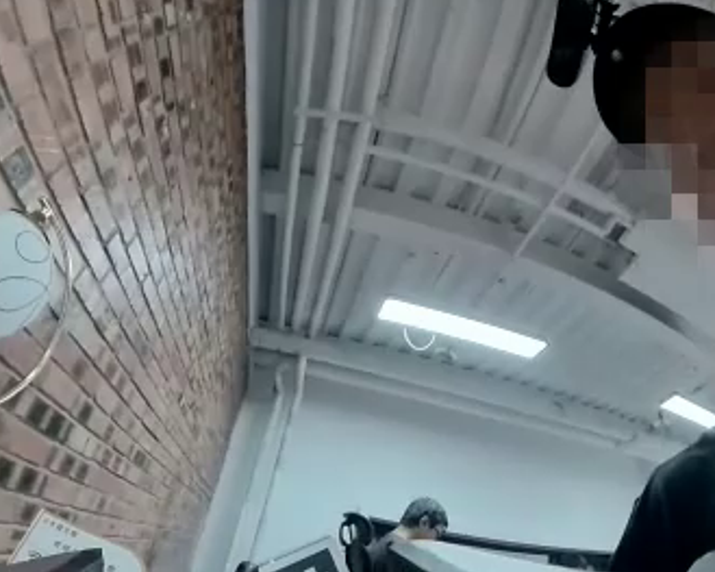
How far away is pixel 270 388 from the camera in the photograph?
3.053 m

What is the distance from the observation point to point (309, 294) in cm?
238.0

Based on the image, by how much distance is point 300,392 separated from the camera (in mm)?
2762

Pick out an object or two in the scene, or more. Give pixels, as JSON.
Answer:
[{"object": "card", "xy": [53, 538]}]

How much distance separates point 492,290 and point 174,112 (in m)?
2.571

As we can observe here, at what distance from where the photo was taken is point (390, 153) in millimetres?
1819

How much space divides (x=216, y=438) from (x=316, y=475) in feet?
3.537

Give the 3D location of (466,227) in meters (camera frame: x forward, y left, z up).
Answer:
(2.280, -0.708, 0.391)

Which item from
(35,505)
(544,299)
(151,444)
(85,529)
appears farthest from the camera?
(544,299)

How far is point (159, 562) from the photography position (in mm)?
1002

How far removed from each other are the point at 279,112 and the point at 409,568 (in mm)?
2216

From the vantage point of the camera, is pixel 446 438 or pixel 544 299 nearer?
pixel 544 299

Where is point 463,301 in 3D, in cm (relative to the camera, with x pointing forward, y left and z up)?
(288.4, -89.3, -10.5)

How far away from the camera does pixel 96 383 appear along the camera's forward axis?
0.535 m

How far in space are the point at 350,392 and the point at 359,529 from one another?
193.2 cm

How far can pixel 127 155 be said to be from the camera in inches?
22.70

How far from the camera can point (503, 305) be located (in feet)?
9.460

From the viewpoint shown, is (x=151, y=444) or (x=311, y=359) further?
(x=311, y=359)
